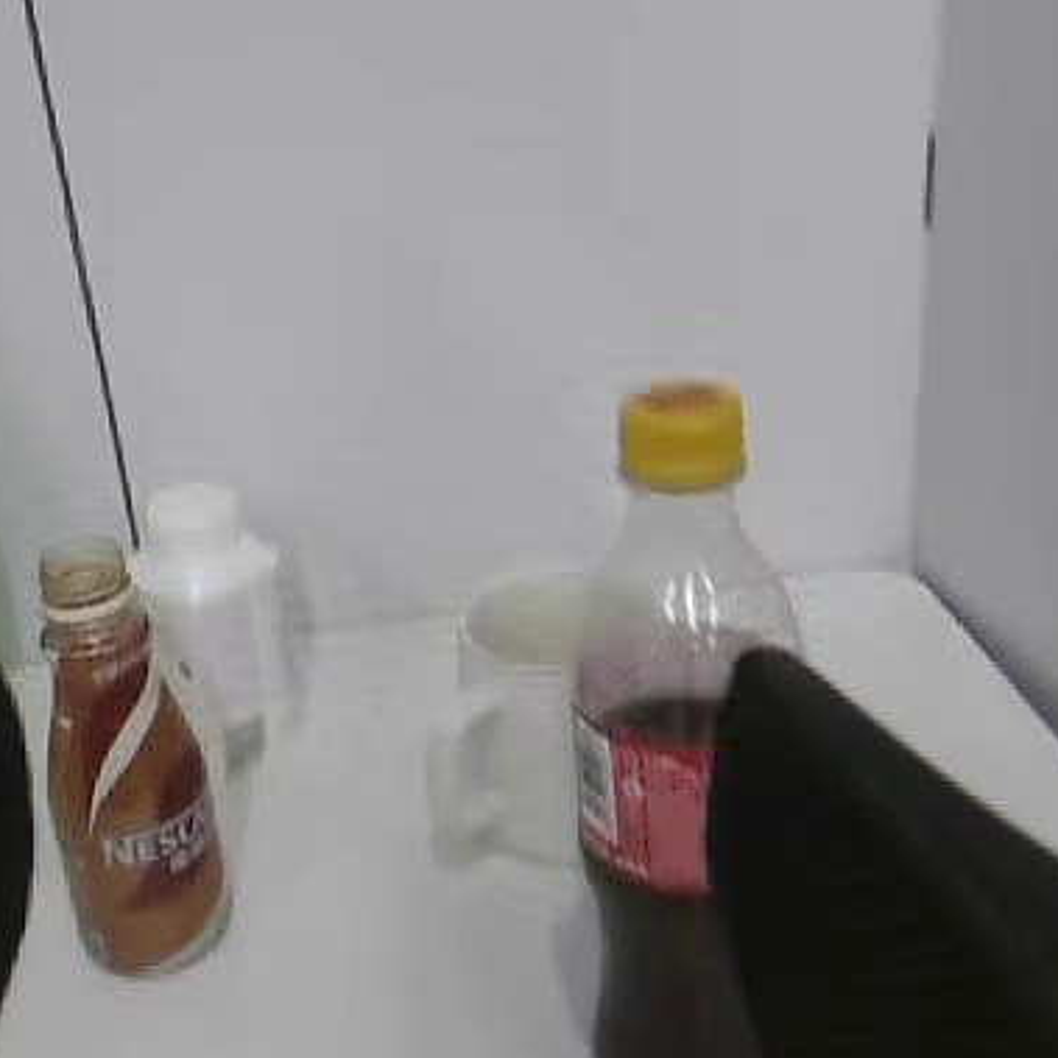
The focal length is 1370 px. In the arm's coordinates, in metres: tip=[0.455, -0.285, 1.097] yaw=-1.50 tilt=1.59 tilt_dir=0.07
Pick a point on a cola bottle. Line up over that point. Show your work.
Cola bottle: pixel (676, 783)
Where the gripper would land: below the picture
Gap right in the picture ≈ 0.070 m
Gap up in the picture ≈ 0.193 m
Picture right, in the arm's axes = (cos(yaw), sin(yaw)) = (cos(-1.50), sin(-1.50)) = (0.071, -0.997)
Picture up, in the arm's axes = (-sin(yaw), cos(yaw)) = (0.997, 0.071)
Move = gap right × picture right + gap up × picture up = 0.070 × (0.071, -0.997) + 0.193 × (0.997, 0.071) = (0.197, -0.056) m
Target = tip + move = (0.455, -0.285) + (0.197, -0.056) = (0.652, -0.341) m
Length of the move = √(0.197² + (-0.056)²) = 0.205 m
Lined up before the move (within 0.02 m)? 0.205 ≥ 0.02, so no
